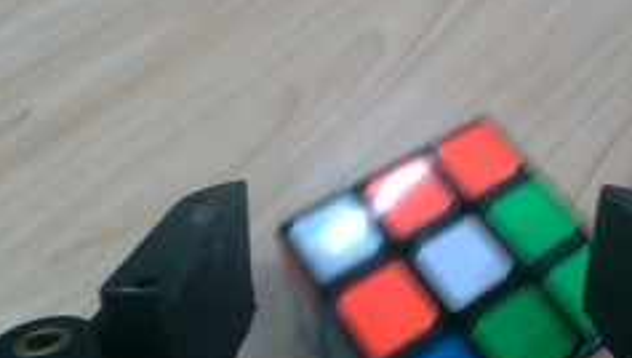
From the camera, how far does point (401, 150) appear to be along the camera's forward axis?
0.198 meters

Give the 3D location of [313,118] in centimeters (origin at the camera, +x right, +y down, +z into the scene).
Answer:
(0.0, -2.1, 20.8)

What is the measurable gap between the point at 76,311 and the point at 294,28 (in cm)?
13.0

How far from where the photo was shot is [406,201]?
136 millimetres

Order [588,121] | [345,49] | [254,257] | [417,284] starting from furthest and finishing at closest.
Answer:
[345,49], [588,121], [254,257], [417,284]

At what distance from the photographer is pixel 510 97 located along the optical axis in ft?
0.686

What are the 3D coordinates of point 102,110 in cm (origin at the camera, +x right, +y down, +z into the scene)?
(-7.5, -2.4, 21.5)

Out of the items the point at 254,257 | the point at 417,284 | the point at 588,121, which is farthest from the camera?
the point at 588,121

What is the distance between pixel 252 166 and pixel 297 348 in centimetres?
6.5

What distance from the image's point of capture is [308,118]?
20.8 centimetres

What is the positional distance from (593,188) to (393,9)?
0.107 meters

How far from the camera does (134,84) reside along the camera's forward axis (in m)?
0.221

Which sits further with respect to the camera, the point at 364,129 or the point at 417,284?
the point at 364,129

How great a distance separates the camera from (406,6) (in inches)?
9.37

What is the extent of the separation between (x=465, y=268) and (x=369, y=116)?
0.093 m

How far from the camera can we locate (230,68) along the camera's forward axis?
223 millimetres

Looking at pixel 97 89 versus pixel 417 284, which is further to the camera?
pixel 97 89

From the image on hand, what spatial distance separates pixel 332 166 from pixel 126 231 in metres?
0.068

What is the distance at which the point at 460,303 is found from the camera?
0.121 metres

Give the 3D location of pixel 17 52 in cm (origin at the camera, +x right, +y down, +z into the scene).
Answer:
(-11.3, -4.8, 23.3)

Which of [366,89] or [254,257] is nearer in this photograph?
[254,257]

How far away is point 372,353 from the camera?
11.6 centimetres
